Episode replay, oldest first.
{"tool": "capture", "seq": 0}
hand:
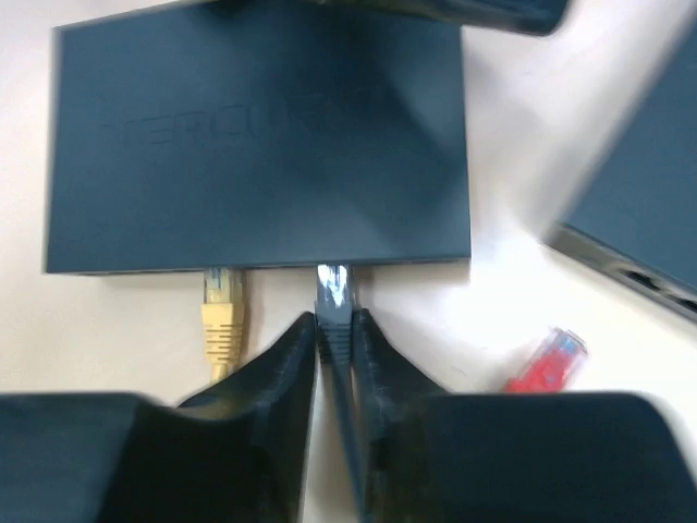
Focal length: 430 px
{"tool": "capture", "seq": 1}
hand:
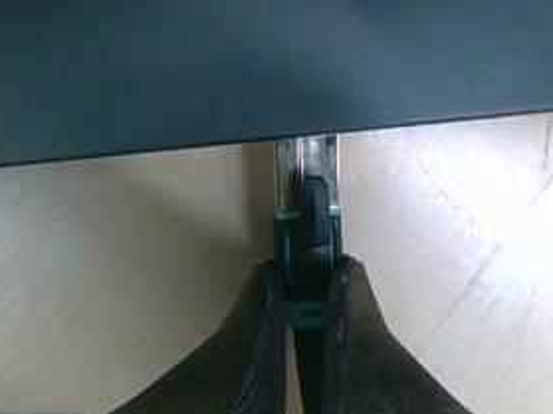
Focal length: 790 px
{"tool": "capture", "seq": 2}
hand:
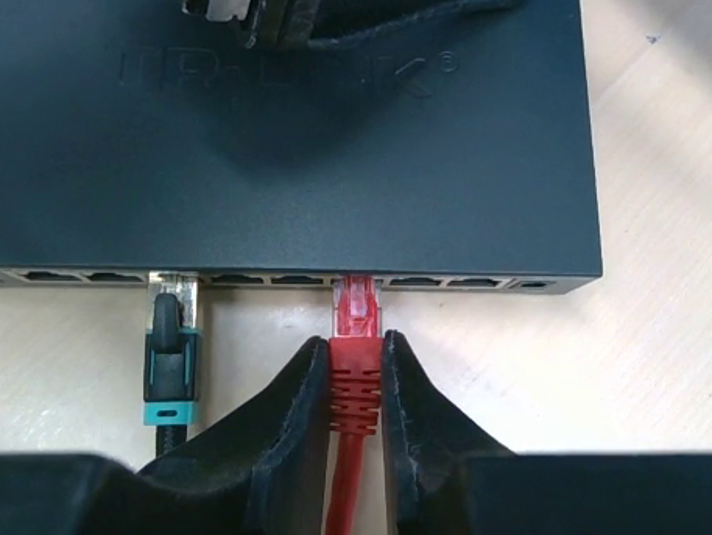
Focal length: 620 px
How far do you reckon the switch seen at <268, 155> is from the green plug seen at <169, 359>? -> 0.051m.
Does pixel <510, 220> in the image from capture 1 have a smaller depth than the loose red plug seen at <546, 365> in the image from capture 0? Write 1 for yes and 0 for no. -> 0
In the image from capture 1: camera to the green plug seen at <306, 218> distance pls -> 0.140m.
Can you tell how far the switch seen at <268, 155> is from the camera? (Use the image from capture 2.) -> 0.143m.
